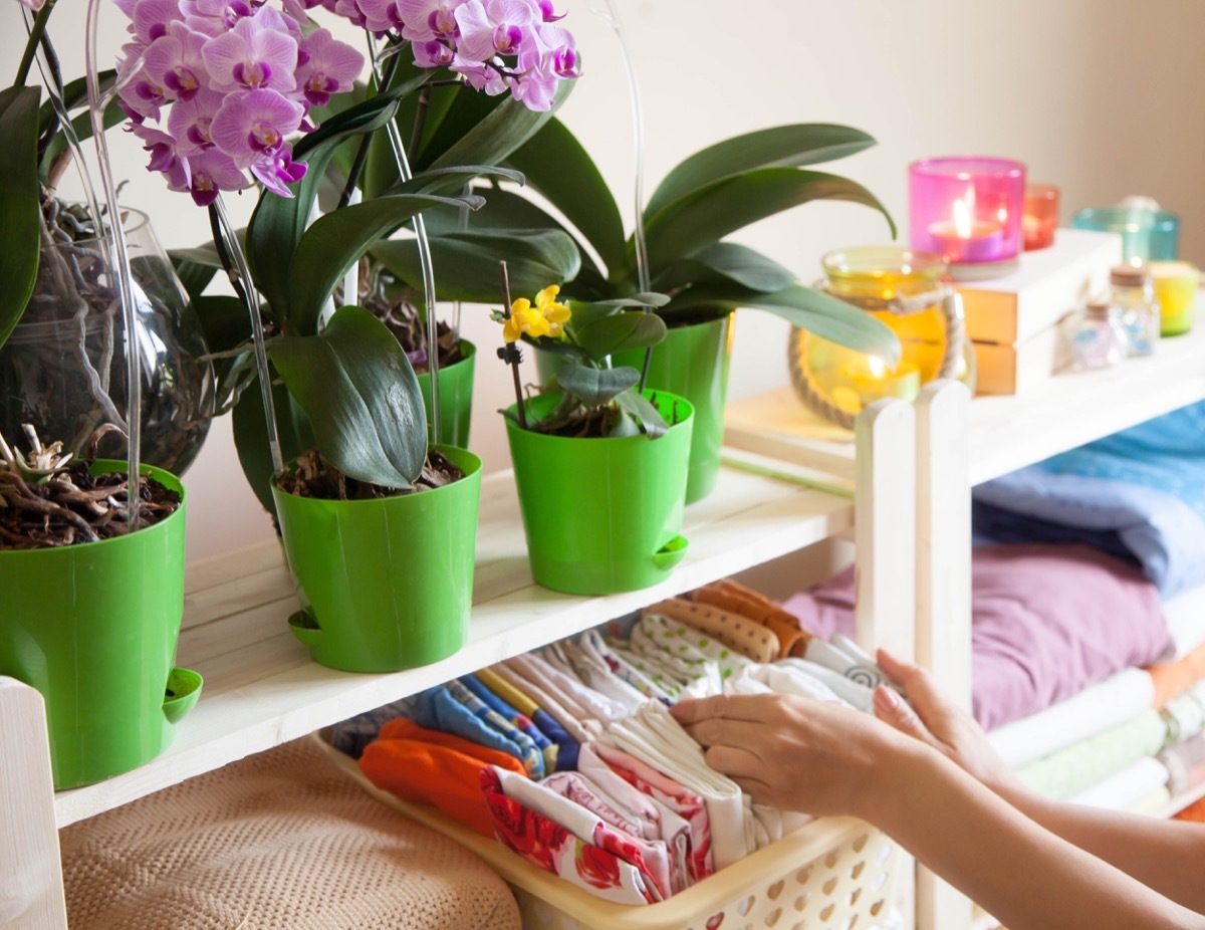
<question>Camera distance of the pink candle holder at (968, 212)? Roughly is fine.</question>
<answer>Approx. 1.8 m.</answer>
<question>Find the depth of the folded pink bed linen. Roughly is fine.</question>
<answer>Approx. 1.8 m.</answer>
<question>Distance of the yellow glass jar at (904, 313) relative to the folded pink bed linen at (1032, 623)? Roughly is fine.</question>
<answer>Approx. 0.3 m.</answer>
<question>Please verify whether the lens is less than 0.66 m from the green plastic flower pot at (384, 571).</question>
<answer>No.</answer>
